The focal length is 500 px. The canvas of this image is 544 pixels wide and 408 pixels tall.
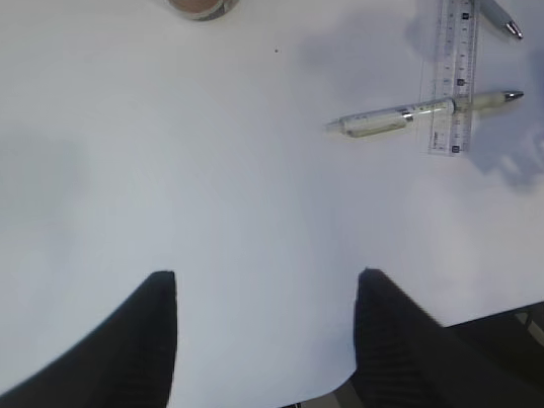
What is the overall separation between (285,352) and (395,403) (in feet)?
0.94

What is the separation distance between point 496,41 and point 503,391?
36.8 centimetres

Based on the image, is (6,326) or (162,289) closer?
(162,289)

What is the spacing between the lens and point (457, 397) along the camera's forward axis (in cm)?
7.2

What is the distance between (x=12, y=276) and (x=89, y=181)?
8.7 cm

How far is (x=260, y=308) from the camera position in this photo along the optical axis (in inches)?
14.61

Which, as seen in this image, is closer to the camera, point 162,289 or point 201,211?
point 162,289

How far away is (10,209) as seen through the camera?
0.36 meters

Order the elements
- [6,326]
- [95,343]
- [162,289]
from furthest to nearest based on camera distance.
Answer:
[6,326] > [162,289] > [95,343]

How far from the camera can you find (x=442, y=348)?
8.5 centimetres

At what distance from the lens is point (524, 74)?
1.250ft

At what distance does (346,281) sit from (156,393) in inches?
11.16

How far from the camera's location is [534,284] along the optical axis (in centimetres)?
38.1

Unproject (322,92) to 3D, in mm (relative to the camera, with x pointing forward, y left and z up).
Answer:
(374, -38, 84)

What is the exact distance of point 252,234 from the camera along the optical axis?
14.60 inches

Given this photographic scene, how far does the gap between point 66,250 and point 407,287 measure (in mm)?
252

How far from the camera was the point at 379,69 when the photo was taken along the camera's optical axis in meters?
0.38

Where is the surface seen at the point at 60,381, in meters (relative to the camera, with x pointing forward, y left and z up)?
(0.075, 0.031, -0.026)

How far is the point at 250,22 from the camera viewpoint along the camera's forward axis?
37.2 centimetres

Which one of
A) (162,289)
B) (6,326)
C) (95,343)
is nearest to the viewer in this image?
(95,343)

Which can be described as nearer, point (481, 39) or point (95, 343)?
point (95, 343)

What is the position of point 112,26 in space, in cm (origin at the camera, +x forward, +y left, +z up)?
(36.7, 12.0, 13.3)

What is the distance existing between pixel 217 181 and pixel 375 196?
0.12 m
